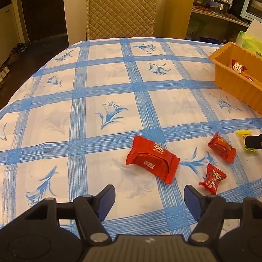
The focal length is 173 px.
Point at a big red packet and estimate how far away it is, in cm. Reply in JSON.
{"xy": [153, 158], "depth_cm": 20.5}
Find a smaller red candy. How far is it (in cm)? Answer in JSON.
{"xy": [211, 181], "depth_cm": 20.1}
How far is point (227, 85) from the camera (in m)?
0.323
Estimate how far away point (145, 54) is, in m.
0.394
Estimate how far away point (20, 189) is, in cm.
18.3
